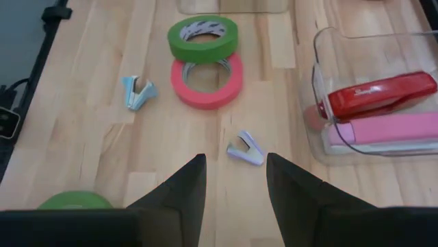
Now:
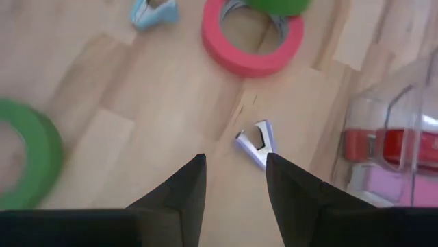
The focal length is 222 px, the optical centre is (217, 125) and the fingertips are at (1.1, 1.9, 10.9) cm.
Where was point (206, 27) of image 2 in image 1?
[177, 89]
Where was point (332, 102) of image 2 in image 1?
[286, 97]
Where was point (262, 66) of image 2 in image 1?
[224, 95]
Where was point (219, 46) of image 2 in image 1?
[190, 97]
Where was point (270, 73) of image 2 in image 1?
[233, 97]
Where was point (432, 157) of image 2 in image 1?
[357, 103]
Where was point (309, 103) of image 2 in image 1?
[270, 105]
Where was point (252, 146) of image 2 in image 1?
[241, 151]
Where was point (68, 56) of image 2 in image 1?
[96, 149]
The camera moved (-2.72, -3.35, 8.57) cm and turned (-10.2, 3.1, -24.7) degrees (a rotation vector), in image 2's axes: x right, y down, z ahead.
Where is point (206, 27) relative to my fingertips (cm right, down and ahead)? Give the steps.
Match in image 1: (177, 89)
Lens distortion: small
Without the rotation = (177, 89) rotated by (10.2, -3.1, 24.7) degrees = (191, 30)
Disparity in x = 191 - 206 = -15 px
Pixels from centre = 191 - 217 = -26 px
Depth = (focal length * move right - pixels from centre * move ahead) / disparity = (222 * (-2.72) - (-26) * 8.57) / (-15) = (-603.84 - (-222.82)) / (-15) = -381.02 / (-15) = 25.4 cm
Right of the camera = (x - centre x) * depth / focal length = (206 - 217) * 25.4 / 222 = -1.3 cm
Down from the camera = (y - centre y) * depth / focal length = (27 - 125) * 25.4 / 222 = -11.2 cm
Offset = (right, down, depth) - fingertips = (-1.3, -11.2, 25.4) - (1.1, 1.9, 10.9) = (-2.4, -13.1, 14.5) cm
Would closing now pinch that exact spot? no
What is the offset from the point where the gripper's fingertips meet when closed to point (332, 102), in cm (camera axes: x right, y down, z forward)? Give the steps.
Match in image 1: (286, 97)
Lens distortion: small
Without the rotation = (286, 97) rotated by (10.2, -3.1, 24.7) degrees = (289, 87)
Disparity in x = 289 - 332 = -43 px
Pixels from centre = 289 - 217 = 72 px
Depth = (focal length * move right - pixels from centre * move ahead) / disparity = (222 * (-2.72) - 72 * 8.57) / (-43) = (-603.84 - 617.04) / (-43) = -1220.88 / (-43) = 28.4 cm
Right of the camera = (x - centre x) * depth / focal length = (332 - 217) * 28.4 / 222 = 14.7 cm
Down from the camera = (y - centre y) * depth / focal length = (102 - 125) * 28.4 / 222 = -2.9 cm
Offset = (right, down, depth) - fingertips = (14.7, -2.9, 28.4) - (1.1, 1.9, 10.9) = (13.6, -4.8, 17.5) cm
Would closing now pinch that exact spot? no
